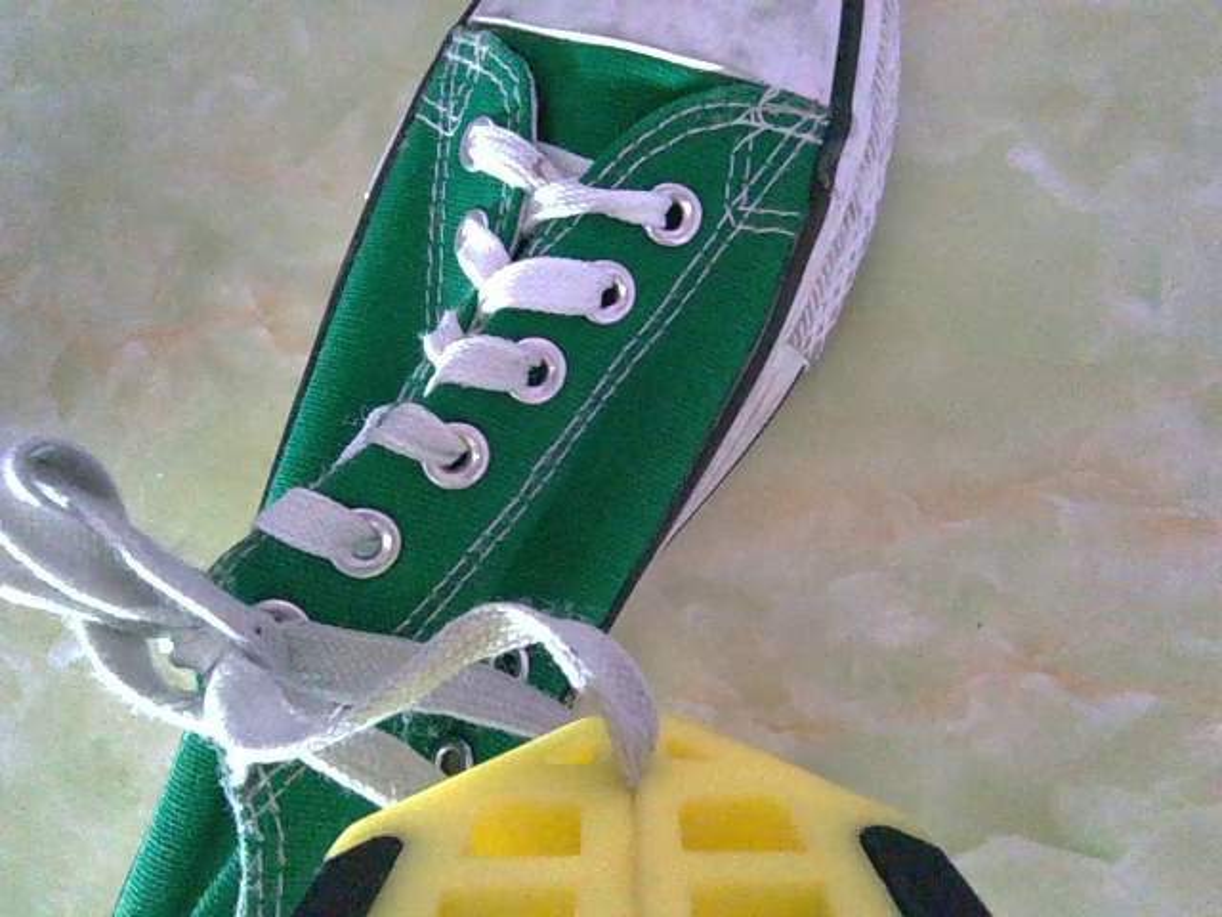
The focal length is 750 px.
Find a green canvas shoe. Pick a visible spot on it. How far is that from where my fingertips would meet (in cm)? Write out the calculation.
Where the fingertips would meet: at (630, 751), depth: about 9.3 cm
Green canvas shoe: at (617, 220), depth: about 11.5 cm
Ahead = object depth - fingertip depth = 11.5 - 9.3 = 2.2 cm
Right of the fingertips: about -0.2 cm
Down from the fingertips: about -7.4 cm
Total distance = sqrt(ahead^2 + right^2 + down^2) = sqrt(2.2^2 + (-0.2)^2 + (-7.4)^2) = 7.7 cm
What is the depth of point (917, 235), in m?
0.146
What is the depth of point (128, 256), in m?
0.185
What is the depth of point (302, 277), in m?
0.174
